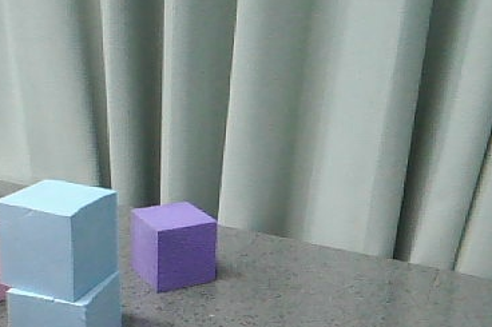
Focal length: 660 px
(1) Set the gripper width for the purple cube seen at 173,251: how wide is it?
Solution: For the purple cube seen at 173,251, the width is 7.9 centimetres.
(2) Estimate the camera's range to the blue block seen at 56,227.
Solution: In camera coordinates, the blue block seen at 56,227 has a depth of 41.8 centimetres.
